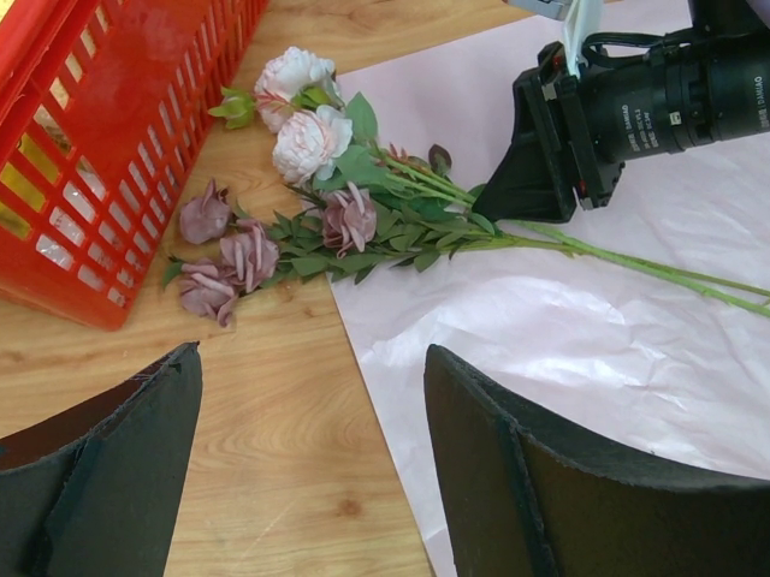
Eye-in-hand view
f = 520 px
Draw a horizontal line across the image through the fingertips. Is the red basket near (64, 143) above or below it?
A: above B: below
A
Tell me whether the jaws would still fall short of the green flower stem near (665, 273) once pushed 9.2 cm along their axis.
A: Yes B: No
A
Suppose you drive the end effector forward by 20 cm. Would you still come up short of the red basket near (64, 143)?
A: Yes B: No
B
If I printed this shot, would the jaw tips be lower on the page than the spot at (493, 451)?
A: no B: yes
A
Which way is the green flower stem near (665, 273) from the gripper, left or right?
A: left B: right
B
